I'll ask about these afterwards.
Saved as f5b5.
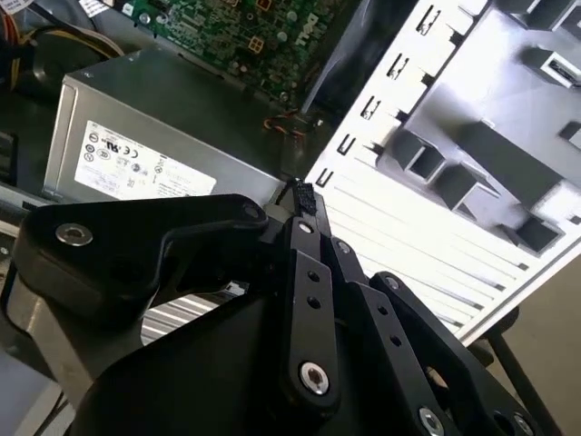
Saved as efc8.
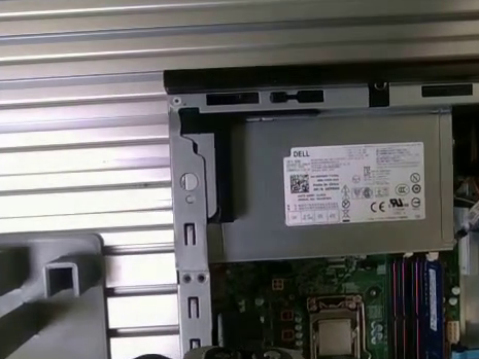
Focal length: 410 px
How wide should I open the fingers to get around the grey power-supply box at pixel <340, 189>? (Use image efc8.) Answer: about 0.08 m
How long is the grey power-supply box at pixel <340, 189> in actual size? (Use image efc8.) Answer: about 0.12 m
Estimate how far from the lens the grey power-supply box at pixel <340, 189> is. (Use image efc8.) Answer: about 0.22 m
